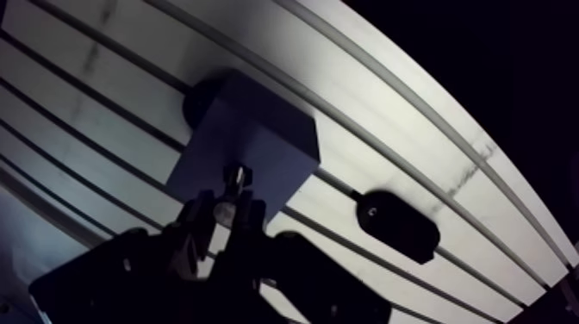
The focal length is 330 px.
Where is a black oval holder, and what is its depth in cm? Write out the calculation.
Position in the image: (398, 225)
Opposite edges: (382, 241), (406, 201)
Apparent span = sqrt((406 - 382)^2 + (241 - 201)^2) = 47 px
Physical span ≈ 4.4 cm
Distance from the camera = focal length * physical span / apparent span = 330 * 4.4 / 47 = 30.9 cm
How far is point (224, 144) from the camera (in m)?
0.20
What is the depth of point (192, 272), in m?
0.14
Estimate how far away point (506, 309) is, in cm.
40.5
